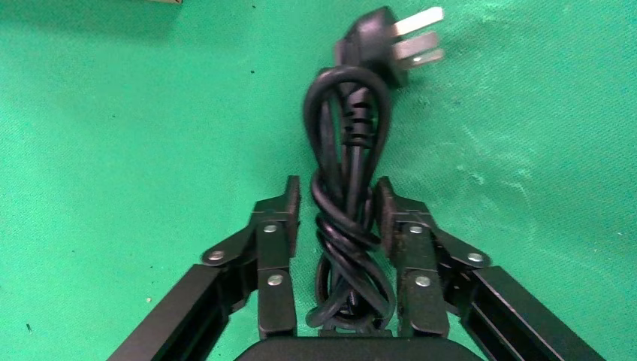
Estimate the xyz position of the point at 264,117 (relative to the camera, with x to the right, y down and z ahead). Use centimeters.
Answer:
(-2.7, -3.3, 16.1)

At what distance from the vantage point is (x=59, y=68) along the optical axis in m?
0.184

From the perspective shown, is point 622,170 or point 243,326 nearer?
point 622,170

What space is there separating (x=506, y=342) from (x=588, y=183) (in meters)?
0.087

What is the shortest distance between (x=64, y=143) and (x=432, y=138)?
0.668 feet

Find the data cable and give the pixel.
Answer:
(347,195)

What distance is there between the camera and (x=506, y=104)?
13.7 cm

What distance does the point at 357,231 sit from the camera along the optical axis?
139mm

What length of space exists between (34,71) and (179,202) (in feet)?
0.387

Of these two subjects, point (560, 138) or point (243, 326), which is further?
point (243, 326)

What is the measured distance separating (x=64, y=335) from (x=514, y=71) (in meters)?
0.290

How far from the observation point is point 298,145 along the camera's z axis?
158mm

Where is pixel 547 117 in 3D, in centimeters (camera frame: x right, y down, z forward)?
(9.4, -2.8, 13.4)

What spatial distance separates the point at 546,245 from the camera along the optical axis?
0.139 meters

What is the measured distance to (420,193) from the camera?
0.148 meters

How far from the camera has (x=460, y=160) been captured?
14.3 centimetres

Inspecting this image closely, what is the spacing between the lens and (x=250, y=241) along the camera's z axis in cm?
11.6

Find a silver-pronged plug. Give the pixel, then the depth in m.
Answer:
(399, 41), 0.120 m
